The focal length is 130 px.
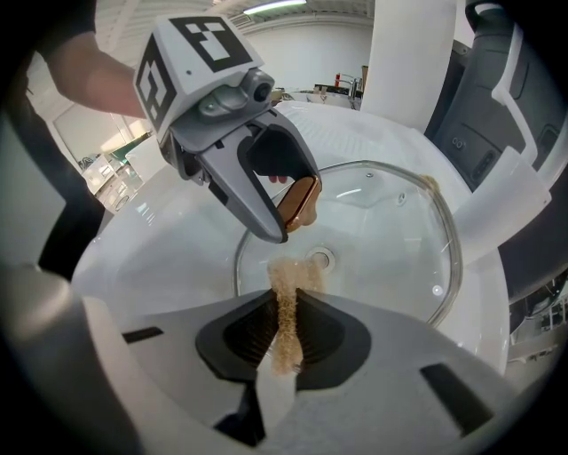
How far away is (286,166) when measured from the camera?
0.161 m

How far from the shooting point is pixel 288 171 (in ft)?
0.543

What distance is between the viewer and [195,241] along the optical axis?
0.267 meters

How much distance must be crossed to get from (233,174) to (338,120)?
436 millimetres

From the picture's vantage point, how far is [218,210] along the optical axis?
301 millimetres

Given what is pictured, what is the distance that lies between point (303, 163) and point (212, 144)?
0.337 feet

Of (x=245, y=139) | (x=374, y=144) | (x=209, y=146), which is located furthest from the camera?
(x=374, y=144)

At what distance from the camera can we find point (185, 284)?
22.8 cm

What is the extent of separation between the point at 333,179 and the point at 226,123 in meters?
0.247

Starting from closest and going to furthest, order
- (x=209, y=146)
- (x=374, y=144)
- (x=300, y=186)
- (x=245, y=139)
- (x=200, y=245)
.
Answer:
(x=209, y=146)
(x=245, y=139)
(x=300, y=186)
(x=200, y=245)
(x=374, y=144)

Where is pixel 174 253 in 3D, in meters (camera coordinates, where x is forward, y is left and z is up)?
(0.255, 0.263, -0.074)

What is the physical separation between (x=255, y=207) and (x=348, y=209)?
276 mm

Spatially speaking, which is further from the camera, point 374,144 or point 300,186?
point 374,144

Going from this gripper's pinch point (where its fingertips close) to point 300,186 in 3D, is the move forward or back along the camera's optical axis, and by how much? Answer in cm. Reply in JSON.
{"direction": "forward", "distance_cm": 4.0}

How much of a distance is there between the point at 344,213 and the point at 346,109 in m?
0.366

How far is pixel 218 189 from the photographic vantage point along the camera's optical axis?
9.6 cm

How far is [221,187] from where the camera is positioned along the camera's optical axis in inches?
3.46

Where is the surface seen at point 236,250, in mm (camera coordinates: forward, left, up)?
(257, 101, -56)

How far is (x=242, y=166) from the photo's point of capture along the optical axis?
94 millimetres

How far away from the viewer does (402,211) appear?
0.556 feet

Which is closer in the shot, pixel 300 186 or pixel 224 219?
pixel 300 186

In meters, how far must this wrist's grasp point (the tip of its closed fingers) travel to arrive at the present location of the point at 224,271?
0.180

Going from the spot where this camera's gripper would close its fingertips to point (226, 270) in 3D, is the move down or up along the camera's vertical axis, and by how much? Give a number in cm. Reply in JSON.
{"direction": "down", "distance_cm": 4.1}

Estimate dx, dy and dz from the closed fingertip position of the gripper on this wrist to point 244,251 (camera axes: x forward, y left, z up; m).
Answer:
(0.153, 0.077, -0.005)

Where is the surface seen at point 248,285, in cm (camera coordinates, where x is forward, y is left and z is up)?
(22.7, 6.9, -11.7)

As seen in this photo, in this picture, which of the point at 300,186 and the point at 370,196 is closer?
the point at 300,186

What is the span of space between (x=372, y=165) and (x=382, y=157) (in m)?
0.153
